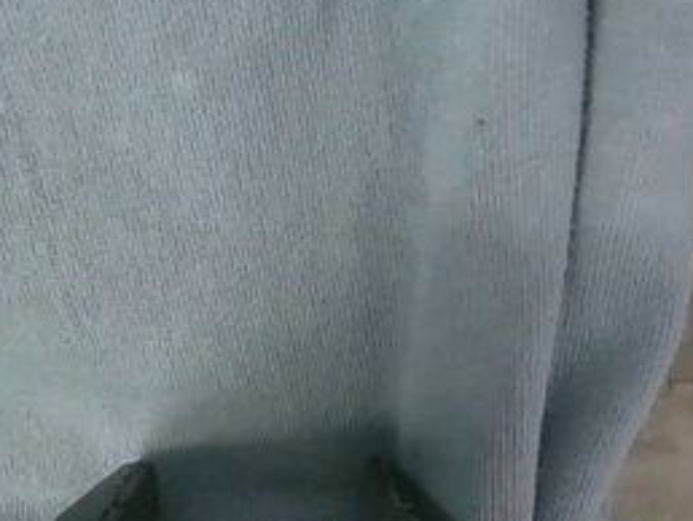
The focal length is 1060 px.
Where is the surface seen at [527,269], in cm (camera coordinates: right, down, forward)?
(2.1, 0.1, 12.6)

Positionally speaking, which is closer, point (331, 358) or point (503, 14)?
point (503, 14)

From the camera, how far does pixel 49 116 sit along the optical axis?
5.35 inches

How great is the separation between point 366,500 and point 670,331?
0.152 ft

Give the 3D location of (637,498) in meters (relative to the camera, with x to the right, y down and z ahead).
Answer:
(0.041, 0.033, 0.147)

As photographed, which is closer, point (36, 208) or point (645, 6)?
point (645, 6)

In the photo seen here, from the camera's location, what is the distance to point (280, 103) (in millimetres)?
131

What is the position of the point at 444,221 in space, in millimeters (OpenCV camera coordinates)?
(12, -4, 129)

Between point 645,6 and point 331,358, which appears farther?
point 331,358

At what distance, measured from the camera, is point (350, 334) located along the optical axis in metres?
0.139

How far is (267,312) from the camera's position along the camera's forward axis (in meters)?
0.139

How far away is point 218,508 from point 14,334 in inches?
1.51

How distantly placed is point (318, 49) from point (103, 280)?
4.2cm

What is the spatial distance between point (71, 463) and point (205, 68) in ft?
0.204

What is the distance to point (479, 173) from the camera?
4.94 inches

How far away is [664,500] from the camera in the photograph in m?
0.146

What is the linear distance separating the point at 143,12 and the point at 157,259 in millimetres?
31

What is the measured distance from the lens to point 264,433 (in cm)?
14.6

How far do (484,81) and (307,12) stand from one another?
2.2cm

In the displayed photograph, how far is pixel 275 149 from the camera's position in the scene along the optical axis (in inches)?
5.21

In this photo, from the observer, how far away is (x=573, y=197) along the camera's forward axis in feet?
0.409
